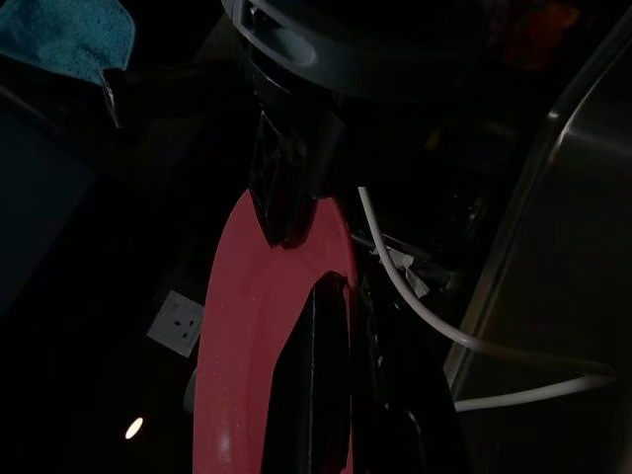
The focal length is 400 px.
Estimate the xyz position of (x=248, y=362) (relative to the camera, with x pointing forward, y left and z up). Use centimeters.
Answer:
(21.3, 3.8, -6.8)

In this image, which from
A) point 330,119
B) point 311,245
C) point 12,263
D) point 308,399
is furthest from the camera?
point 12,263

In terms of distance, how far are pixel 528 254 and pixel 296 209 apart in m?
0.434

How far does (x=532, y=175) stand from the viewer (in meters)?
0.529

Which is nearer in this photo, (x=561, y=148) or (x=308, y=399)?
(x=308, y=399)

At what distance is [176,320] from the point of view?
637 millimetres

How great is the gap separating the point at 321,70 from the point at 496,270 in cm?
48.2

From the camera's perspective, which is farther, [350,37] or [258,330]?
[258,330]

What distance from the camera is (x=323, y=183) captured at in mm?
118

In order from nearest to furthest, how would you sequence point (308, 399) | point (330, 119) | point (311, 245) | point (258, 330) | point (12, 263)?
point (308, 399) < point (330, 119) < point (311, 245) < point (258, 330) < point (12, 263)

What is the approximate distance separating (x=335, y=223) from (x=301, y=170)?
21 mm

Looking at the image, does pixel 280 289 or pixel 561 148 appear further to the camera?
pixel 561 148

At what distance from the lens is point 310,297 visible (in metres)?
0.090

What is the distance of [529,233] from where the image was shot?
19.93 inches

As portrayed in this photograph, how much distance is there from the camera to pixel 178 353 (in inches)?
24.46

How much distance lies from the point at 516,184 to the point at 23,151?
651mm

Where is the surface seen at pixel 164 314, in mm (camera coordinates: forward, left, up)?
(639, 248, -126)

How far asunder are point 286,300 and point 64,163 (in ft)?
1.586

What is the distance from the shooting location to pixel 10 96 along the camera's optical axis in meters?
0.498

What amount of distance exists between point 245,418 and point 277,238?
0.106 m

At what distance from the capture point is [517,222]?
1.700 ft

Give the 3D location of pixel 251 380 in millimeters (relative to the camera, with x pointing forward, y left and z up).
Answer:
(210, 36, -76)

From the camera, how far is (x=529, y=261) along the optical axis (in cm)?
49.7
